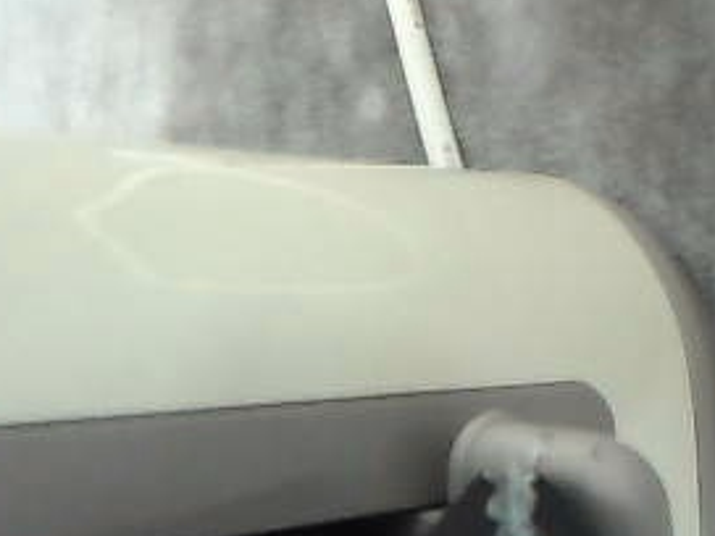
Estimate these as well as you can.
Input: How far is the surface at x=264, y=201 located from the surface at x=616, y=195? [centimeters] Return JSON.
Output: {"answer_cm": 9.4}
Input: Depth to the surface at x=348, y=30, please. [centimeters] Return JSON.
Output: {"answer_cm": 31.0}
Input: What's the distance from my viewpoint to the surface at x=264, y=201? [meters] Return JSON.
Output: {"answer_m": 0.155}
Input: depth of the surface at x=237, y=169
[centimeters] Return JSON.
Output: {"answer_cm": 16.0}
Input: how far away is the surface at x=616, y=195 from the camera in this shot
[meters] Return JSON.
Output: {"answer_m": 0.226}
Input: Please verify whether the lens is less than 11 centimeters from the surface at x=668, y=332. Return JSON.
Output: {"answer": false}
